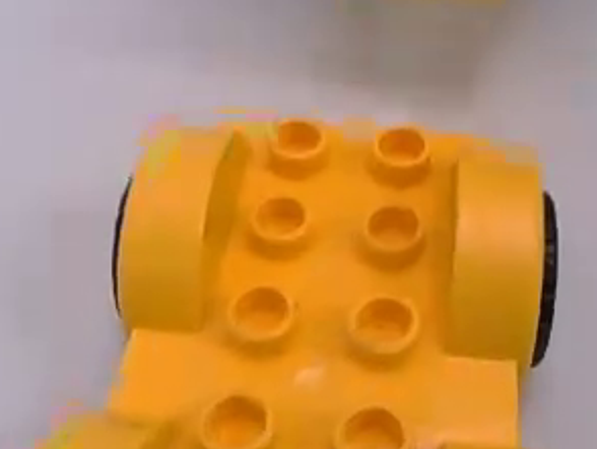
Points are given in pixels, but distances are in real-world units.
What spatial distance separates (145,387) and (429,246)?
0.142 ft

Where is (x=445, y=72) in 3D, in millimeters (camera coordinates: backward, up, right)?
(-169, 33, 32)

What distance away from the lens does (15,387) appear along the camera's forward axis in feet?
0.411

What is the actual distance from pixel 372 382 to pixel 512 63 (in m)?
0.096

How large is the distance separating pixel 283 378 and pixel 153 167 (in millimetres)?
34

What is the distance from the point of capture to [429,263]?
0.365 ft

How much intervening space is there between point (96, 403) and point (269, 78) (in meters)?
0.079

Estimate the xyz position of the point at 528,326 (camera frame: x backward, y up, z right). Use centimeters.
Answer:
(-10.2, -1.3, 3.0)

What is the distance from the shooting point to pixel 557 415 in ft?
0.384

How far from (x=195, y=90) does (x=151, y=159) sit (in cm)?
5.9

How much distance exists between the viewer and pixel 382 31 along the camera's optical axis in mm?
179

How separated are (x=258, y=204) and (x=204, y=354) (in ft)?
0.078

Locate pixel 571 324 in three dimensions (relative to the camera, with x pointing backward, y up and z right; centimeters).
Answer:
(-12.7, -1.6, 4.5)

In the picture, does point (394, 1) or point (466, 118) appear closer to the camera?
point (466, 118)

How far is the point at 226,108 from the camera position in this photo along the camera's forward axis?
0.539 ft

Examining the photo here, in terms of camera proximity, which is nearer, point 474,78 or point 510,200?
point 510,200

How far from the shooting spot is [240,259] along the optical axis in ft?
0.373

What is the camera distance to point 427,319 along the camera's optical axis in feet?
0.348

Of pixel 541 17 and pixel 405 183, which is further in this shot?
pixel 541 17

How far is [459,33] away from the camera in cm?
17.8

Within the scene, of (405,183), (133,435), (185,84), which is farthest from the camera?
(185,84)

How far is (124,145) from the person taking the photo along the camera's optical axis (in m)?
0.159

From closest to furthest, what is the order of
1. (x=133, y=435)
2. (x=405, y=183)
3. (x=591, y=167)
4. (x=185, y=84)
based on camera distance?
(x=133, y=435), (x=405, y=183), (x=591, y=167), (x=185, y=84)
